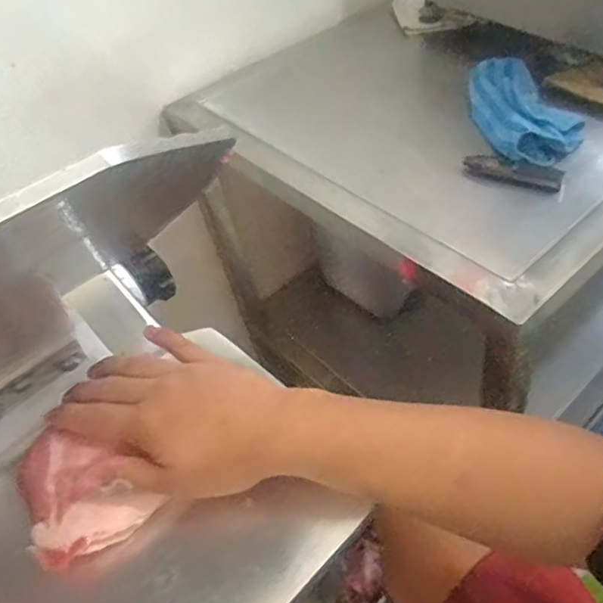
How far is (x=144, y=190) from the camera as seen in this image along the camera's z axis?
1.910 ft

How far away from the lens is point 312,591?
0.91 metres

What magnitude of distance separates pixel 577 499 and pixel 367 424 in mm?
135

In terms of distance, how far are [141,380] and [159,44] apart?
69.5 cm

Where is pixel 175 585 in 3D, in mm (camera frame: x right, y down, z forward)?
(-77, 177, 381)

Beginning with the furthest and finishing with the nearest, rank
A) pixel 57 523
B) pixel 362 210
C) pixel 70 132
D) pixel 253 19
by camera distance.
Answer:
1. pixel 253 19
2. pixel 70 132
3. pixel 362 210
4. pixel 57 523

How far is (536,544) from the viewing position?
13.74 inches

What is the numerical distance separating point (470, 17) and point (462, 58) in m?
0.07

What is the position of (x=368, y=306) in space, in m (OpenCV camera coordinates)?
(0.145, 0.008, 1.205)

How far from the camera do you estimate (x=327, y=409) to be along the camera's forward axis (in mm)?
382

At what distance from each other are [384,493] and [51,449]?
232 mm

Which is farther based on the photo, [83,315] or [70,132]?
[70,132]

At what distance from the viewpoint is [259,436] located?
14.90 inches

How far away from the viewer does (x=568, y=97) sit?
2.480 feet

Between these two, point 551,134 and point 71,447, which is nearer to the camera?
point 71,447

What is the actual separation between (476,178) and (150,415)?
47.6 cm

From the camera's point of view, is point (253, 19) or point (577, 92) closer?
point (577, 92)

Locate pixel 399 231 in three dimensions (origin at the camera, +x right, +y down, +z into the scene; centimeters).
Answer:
(10.9, -7.7, 62.4)

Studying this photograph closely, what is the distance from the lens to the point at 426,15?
40.11 inches

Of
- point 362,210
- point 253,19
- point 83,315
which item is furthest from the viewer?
point 253,19

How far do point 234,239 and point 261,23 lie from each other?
15.69 inches

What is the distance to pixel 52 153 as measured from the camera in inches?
32.84

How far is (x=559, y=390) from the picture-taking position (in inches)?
47.36
